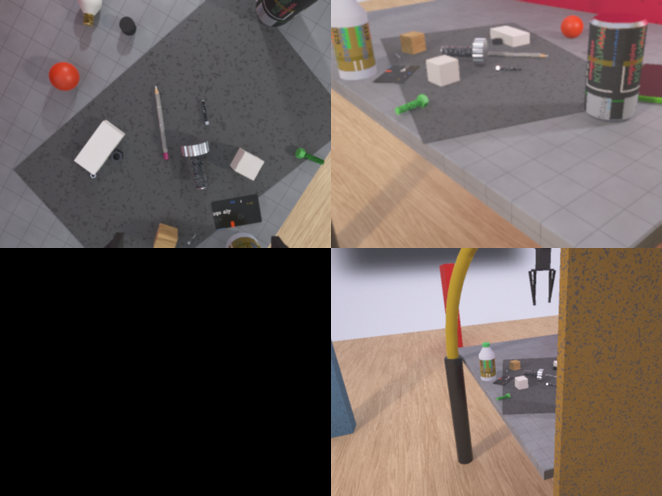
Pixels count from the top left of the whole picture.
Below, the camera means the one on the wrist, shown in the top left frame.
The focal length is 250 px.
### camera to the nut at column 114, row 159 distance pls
17.4 in.

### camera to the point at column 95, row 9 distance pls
15.9 in.

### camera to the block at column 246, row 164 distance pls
15.8 in.

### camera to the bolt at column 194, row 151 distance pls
15.5 in.

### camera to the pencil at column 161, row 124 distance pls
17.0 in.

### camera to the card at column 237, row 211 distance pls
17.6 in.

